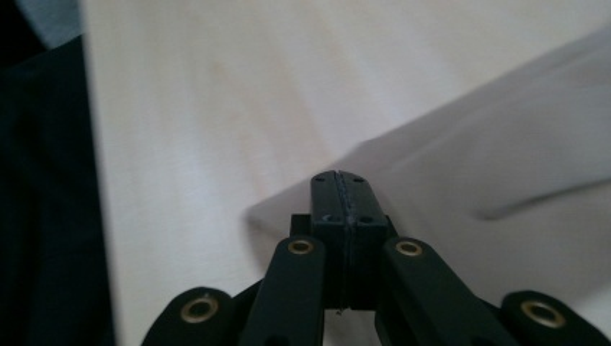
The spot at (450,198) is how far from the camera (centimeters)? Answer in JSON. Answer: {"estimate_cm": 11.6}
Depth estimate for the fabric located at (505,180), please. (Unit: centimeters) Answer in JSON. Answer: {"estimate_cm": 12.7}
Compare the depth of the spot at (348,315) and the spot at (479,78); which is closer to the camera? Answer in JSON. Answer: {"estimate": "spot at (348,315)"}
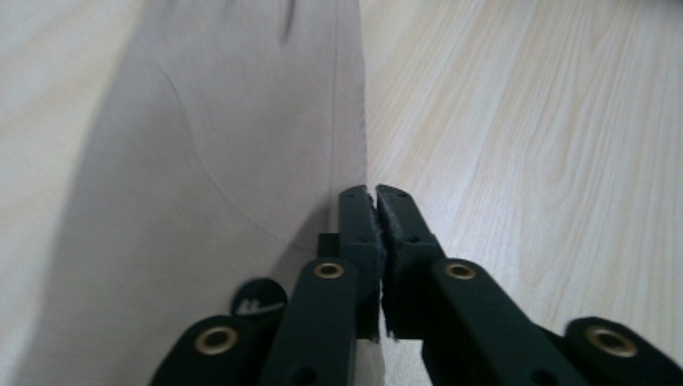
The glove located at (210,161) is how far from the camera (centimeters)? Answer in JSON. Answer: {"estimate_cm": 11.8}
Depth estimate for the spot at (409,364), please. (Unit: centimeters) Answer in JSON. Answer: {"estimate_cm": 10.8}
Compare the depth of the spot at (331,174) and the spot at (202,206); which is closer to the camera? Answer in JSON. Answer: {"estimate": "spot at (202,206)"}
